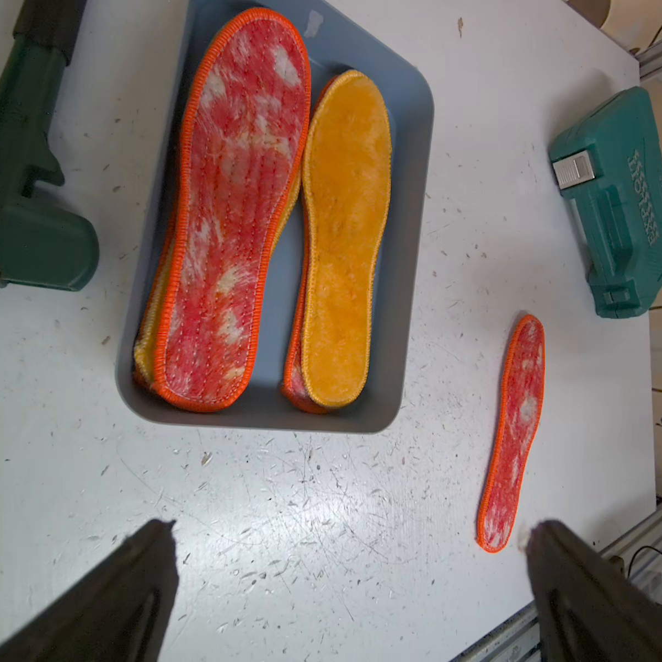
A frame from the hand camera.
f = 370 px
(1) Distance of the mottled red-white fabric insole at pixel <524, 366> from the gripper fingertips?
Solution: 37.5cm in a straight line.
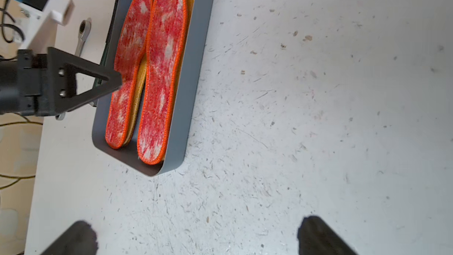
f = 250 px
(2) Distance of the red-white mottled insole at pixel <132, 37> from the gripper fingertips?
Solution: 33.9cm in a straight line.
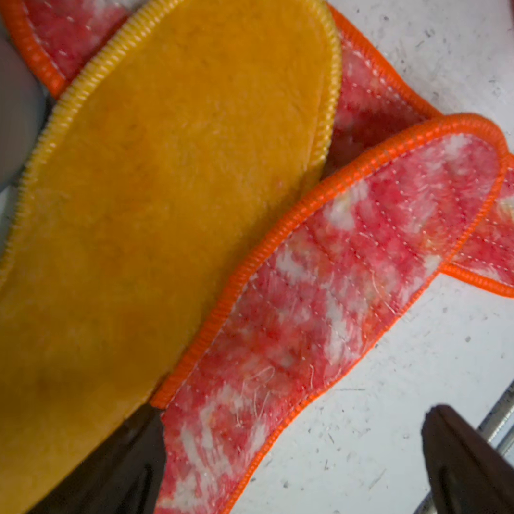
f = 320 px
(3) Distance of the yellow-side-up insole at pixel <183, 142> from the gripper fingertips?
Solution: 8.7cm in a straight line.
